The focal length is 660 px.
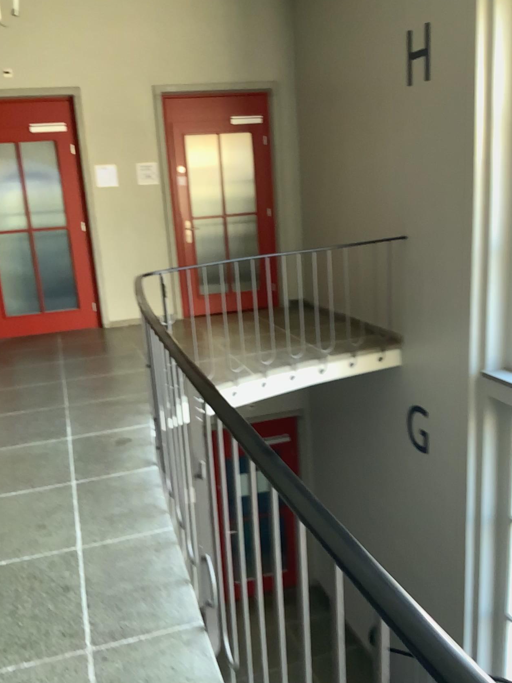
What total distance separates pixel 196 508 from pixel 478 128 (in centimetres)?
343

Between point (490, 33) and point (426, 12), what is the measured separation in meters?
0.64

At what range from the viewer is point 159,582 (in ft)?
8.00

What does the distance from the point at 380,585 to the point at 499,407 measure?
4101 millimetres

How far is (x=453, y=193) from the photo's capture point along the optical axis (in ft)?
15.4

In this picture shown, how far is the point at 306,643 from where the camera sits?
1.15 m

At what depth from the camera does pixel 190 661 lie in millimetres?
2018

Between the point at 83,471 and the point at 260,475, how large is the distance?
7.84 feet

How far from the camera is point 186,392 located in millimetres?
2040

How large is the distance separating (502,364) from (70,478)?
309 centimetres

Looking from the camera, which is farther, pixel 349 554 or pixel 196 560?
pixel 196 560

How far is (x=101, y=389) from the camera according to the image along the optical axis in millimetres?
4916

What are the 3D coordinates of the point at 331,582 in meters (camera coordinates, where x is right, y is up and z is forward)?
(0.11, -0.37, 0.99)

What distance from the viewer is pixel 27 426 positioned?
423 centimetres

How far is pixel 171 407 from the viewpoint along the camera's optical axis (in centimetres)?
223

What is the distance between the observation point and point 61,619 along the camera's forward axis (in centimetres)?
226

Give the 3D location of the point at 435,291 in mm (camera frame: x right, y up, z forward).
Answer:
(1349, 377, 4972)

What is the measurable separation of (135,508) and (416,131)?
11.6 ft

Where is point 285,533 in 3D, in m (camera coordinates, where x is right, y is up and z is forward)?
(0.05, -0.35, 1.21)
